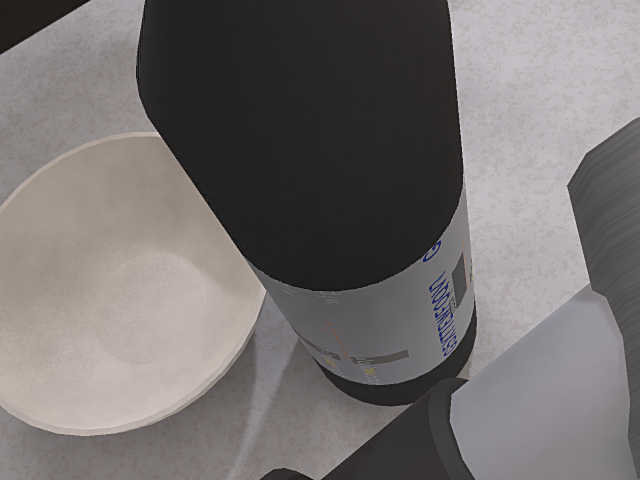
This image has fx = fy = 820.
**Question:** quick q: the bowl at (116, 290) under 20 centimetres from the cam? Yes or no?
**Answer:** no

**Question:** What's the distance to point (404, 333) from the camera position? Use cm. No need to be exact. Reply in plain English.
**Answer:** Seen from the camera, point (404, 333) lies at a depth of 32 centimetres.

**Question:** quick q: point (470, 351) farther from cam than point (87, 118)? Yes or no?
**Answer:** no

